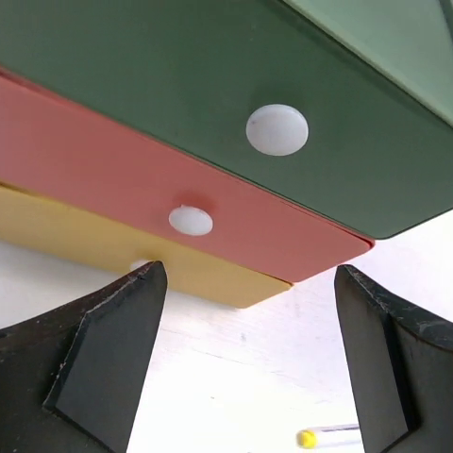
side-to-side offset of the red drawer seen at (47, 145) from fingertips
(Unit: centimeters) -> Around 8.2 cm to the left.
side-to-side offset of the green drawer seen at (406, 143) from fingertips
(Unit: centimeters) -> Around 5.7 cm to the right.
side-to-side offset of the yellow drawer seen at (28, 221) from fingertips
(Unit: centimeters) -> Around 12.4 cm to the left.
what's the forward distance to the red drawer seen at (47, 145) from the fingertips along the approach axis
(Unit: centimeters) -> 3.9 cm along the approach axis.
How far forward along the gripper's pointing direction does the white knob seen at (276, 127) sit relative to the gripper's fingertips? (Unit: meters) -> I'd say 0.023 m.
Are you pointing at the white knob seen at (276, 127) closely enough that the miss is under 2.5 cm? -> Nope.
